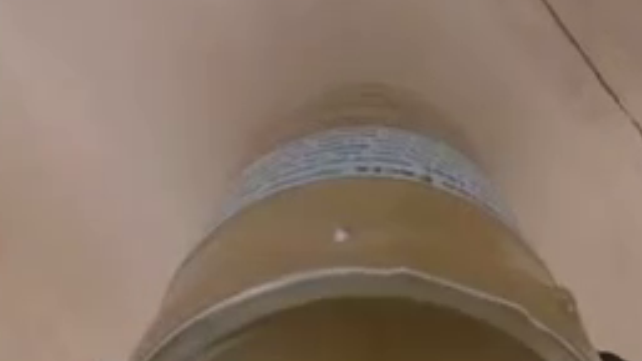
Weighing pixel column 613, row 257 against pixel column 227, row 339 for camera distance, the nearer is pixel column 227, row 339.
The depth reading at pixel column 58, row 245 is 19.8 centimeters.
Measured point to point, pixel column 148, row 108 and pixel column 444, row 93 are 6.7 centimeters apart.
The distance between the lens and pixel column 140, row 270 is 19.8 centimeters.
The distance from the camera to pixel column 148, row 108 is 18.7 centimeters.
